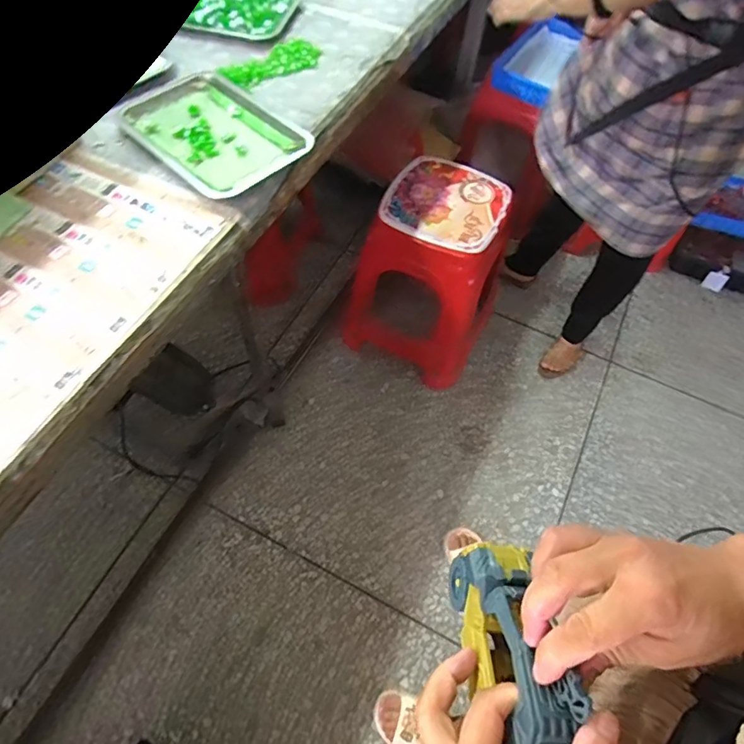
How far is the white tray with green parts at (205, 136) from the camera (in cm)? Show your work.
Endpoints: (120, 117), (313, 144)
Actual span ≈ 31.6 cm
Span in pixels = √((313 - 120)² + (144 - 117)²) = 195 px
Focal length ≈ 500 px
Distance = focal length · actual span / span in pixels = 500 · 31.6 / 195 = 81.0 cm
